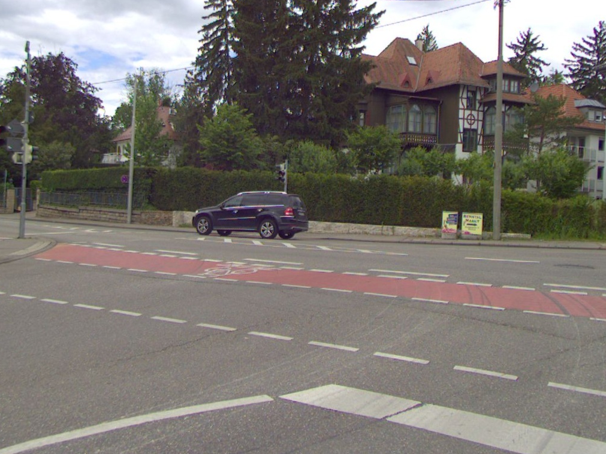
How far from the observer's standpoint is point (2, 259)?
1149 cm

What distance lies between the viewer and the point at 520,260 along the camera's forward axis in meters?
13.8

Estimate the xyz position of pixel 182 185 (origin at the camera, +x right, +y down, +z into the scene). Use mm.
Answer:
(-6866, -2245, 32747)

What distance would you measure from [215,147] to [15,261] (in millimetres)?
22808

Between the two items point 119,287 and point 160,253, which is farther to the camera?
point 160,253

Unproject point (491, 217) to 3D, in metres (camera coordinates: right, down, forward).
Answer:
(7.61, -0.42, 25.50)

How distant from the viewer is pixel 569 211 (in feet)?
85.6

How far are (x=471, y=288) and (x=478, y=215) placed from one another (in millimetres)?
18202

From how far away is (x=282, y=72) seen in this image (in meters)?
40.3

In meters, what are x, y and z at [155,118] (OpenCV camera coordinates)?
(-14.97, -10.53, 57.96)

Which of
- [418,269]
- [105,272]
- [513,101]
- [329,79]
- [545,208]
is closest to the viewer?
[105,272]

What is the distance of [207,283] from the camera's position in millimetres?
9072

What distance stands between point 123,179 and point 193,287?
2717 cm

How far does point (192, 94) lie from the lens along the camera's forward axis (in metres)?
65.9

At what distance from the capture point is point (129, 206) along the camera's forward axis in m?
33.8

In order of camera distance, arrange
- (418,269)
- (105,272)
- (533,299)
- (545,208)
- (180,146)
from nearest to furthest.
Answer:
1. (533,299)
2. (105,272)
3. (418,269)
4. (545,208)
5. (180,146)

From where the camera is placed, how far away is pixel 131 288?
8.66 m

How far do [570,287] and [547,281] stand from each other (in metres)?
0.47

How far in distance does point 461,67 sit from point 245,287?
49.1 m

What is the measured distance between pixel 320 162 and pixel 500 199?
11.5 metres

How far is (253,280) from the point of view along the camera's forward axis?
9655mm

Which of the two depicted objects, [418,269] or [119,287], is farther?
[418,269]
